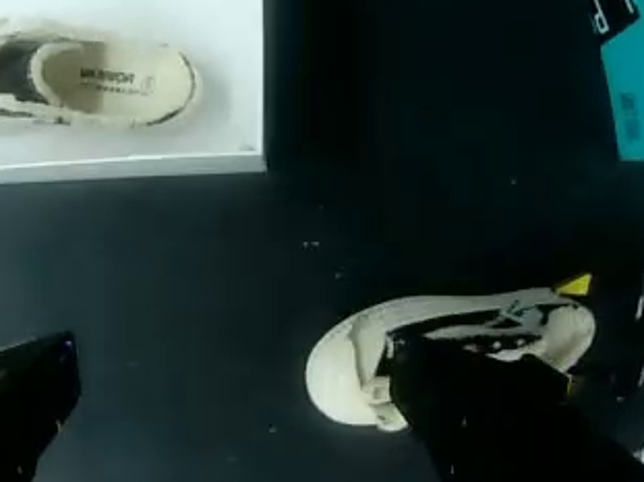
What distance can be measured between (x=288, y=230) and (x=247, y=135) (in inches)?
3.32

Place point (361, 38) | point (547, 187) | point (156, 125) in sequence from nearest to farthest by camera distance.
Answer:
point (156, 125) < point (361, 38) < point (547, 187)

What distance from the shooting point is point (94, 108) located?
30.4 cm

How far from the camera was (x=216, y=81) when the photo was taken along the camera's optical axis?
0.33 metres

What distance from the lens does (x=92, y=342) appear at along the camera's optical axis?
345 millimetres

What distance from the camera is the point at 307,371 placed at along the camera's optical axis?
1.144ft

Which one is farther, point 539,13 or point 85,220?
point 539,13

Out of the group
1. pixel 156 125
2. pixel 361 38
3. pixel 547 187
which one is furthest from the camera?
pixel 547 187

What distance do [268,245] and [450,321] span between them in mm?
160

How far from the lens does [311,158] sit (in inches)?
13.81

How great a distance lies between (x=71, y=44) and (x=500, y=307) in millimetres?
401

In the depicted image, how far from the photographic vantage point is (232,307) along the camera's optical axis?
356 mm

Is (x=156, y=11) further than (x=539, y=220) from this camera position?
No

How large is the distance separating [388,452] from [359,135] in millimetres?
295

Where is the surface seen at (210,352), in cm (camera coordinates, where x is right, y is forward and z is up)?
(-9.2, 35.7, -9.7)

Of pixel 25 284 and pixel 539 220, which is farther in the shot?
pixel 539 220

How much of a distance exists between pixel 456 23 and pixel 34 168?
364 mm

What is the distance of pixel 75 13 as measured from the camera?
1.018 feet

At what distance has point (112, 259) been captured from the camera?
33.9 centimetres

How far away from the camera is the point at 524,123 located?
37.1 centimetres

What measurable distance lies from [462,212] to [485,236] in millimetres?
33

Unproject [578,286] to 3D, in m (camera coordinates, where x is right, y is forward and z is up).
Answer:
(0.240, 0.353, -0.048)

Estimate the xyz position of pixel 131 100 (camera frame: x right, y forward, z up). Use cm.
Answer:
(-14.7, 30.5, 11.0)
